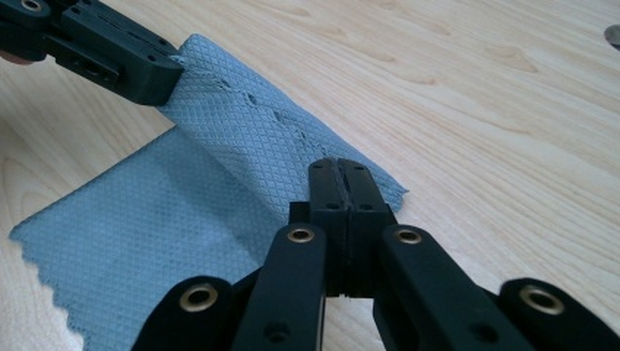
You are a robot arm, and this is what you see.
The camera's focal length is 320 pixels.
* **the spot at (100, 306) distance to camera:** 0.134 m
* **the spot at (75, 256) observed depth:** 0.146 m
* **distance from the spot at (117, 192) to the spot at (75, 256):** 0.035 m
* **the spot at (132, 185) depth (from camera):** 0.167 m
* **the spot at (117, 192) vs the spot at (231, 40) farther:** The spot at (231, 40)
